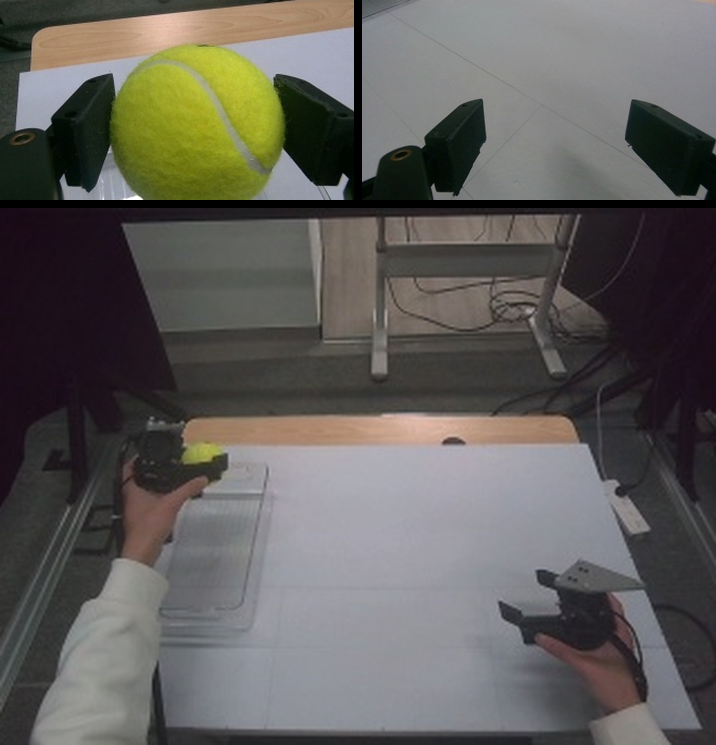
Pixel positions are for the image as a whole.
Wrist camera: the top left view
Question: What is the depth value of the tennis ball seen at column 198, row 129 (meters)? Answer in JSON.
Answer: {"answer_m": 0.076}

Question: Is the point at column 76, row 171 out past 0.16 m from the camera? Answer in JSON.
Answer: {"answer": false}

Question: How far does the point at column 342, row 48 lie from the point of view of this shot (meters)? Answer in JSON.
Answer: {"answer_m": 0.328}

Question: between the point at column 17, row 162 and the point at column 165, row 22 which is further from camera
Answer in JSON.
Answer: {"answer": "point at column 165, row 22"}

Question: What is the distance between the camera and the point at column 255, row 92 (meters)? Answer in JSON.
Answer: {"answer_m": 0.086}

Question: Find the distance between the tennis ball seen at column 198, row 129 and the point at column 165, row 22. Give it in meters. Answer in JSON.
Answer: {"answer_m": 0.316}

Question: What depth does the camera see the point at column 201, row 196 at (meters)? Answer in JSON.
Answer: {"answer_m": 0.080}

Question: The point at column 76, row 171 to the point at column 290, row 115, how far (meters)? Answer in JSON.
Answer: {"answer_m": 0.085}

